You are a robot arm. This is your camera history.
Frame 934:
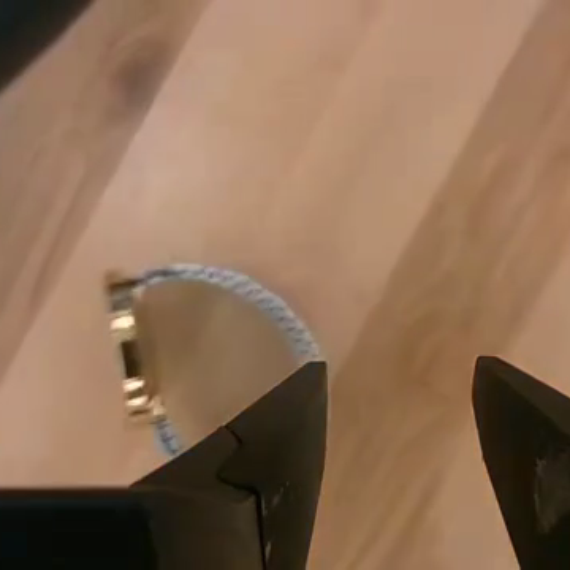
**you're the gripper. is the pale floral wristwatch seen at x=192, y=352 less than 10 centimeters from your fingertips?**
Yes.

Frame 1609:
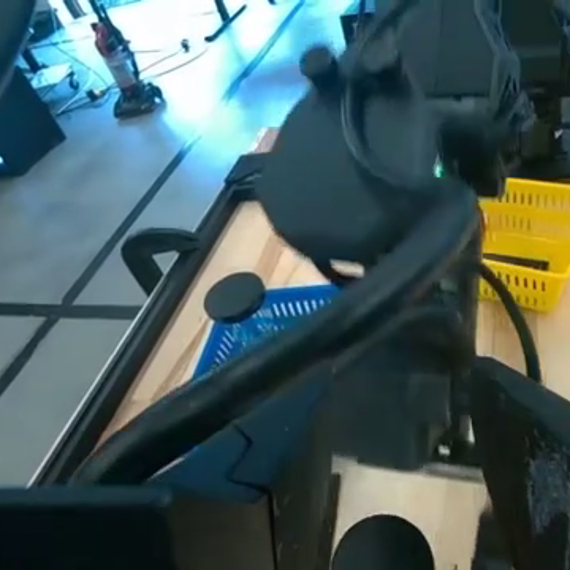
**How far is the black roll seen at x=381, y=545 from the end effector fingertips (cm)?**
~15.3 centimeters.

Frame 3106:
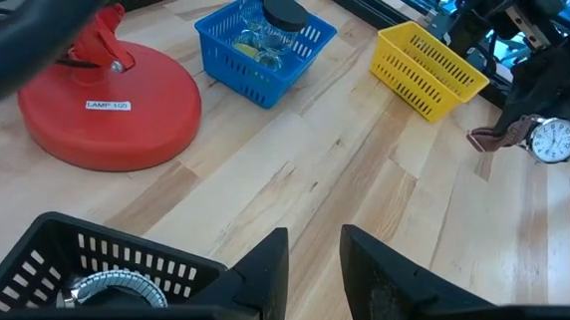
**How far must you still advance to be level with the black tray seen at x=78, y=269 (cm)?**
~8.1 centimeters.

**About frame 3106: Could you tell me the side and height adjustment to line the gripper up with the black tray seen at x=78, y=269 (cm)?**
14.9 centimeters to the left, 7.0 centimeters down.

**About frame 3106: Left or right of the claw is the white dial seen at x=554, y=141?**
Right.

